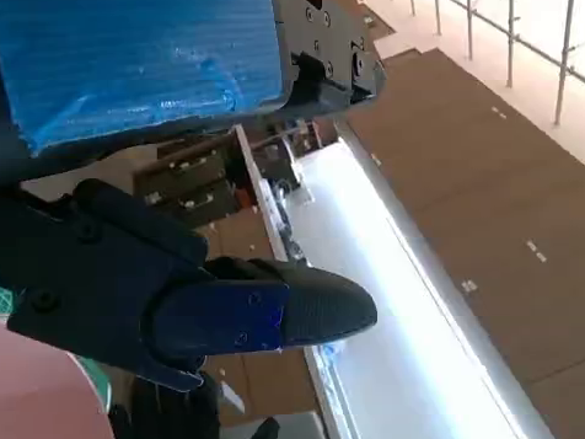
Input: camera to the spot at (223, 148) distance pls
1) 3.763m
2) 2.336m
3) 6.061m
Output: 1
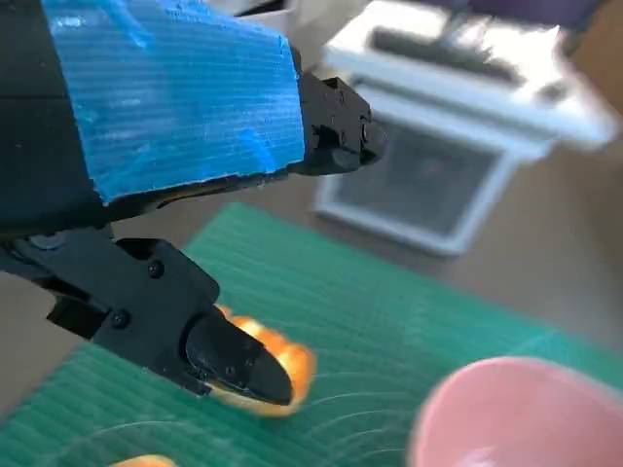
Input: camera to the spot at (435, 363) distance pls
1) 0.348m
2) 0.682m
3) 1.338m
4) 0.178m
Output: 1
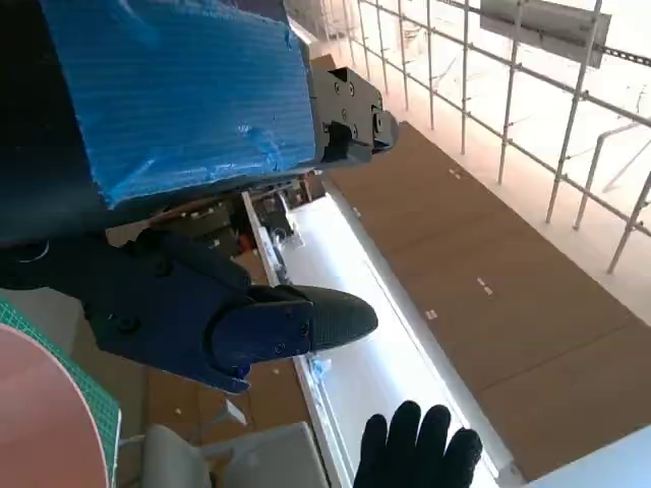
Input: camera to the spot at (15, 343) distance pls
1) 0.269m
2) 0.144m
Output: 1
